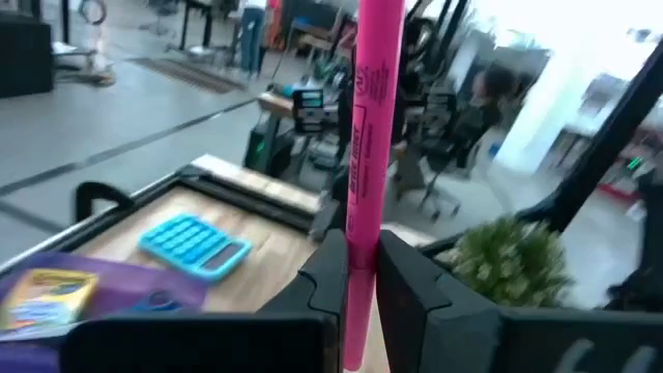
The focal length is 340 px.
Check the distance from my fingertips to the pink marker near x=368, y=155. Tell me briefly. The pink marker near x=368, y=155 lies roughly 36 millimeters from the fingertips.
